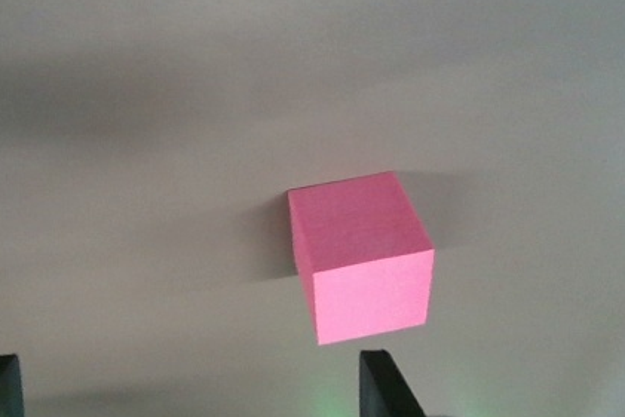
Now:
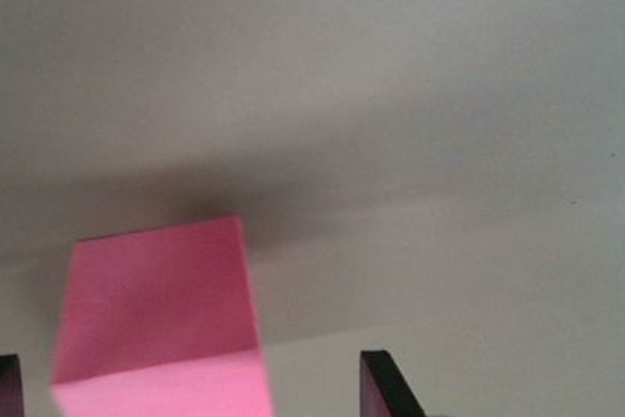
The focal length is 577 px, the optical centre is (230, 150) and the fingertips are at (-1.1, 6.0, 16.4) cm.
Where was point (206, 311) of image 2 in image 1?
[394, 229]
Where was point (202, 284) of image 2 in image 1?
[385, 213]
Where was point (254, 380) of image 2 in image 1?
[426, 269]
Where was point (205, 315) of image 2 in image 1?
[394, 231]
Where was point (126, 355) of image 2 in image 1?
[352, 255]
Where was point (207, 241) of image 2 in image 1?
[378, 187]
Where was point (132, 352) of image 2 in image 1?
[355, 253]
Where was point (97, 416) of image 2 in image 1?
[331, 293]
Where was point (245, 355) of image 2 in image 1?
[424, 253]
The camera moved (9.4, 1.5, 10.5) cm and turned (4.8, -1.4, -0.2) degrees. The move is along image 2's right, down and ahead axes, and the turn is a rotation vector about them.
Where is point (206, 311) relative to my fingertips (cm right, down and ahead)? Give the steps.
Same point in image 1: (394, 229)
Lens distortion: small
Without the rotation = (394, 229) rotated by (-4.8, 1.4, 0.2) degrees = (412, 280)
Shift in x = 412 - 206 = 206 px
Pixels from centre = 412 - 230 = 182 px
Depth = (focal length * move right - pixels from centre * move ahead) / shift = (577 * 9.4 - 182 * 10.5) / 206 = (5423.8 - 1911) / 206 = 3512.8 / 206 = 17.1 cm
Right of the camera = (x - centre x) * depth / focal length = (206 - 230) * 17.1 / 577 = -0.7 cm
Down from the camera = (y - centre y) * depth / focal length = (311 - 150) * 17.1 / 577 = 4.8 cm
Offset = (right, down, depth) - fingertips = (-0.7, 4.8, 17.1) - (-1.1, 6.0, 16.4) = (0.4, -1.2, 0.7) cm
Between the fingers? maybe
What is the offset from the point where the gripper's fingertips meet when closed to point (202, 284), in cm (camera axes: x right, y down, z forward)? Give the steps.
Same point in image 1: (385, 213)
Lens distortion: small
Without the rotation = (385, 213) rotated by (-4.8, 1.4, 0.2) degrees = (402, 264)
Shift in x = 402 - 202 = 200 px
Pixels from centre = 402 - 230 = 172 px
Depth = (focal length * move right - pixels from centre * move ahead) / shift = (577 * 9.4 - 172 * 10.5) / 200 = (5423.8 - 1806) / 200 = 3617.8 / 200 = 18.1 cm
Right of the camera = (x - centre x) * depth / focal length = (202 - 230) * 18.1 / 577 = -0.9 cm
Down from the camera = (y - centre y) * depth / focal length = (284 - 150) * 18.1 / 577 = 4.2 cm
Offset = (right, down, depth) - fingertips = (-0.9, 4.2, 18.1) - (-1.1, 6.0, 16.4) = (0.2, -1.8, 1.7) cm
Between the fingers? no
